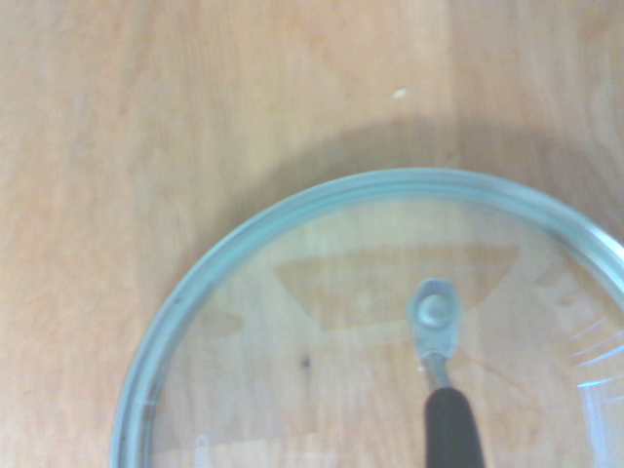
The distance from the camera to the surface at (585, 289) is 182 mm.
The distance from the camera to the surface at (221, 44) is 183 mm.
The distance from the camera to the surface at (555, 187) is 182 mm.
The distance from the camera to the surface at (476, 37) is 183 mm.
The distance from the camera to the surface at (467, 117) is 183 mm.
The distance from the camera to the surface at (116, 422) is 182 mm.
The depth of the surface at (521, 20) is 183 mm.
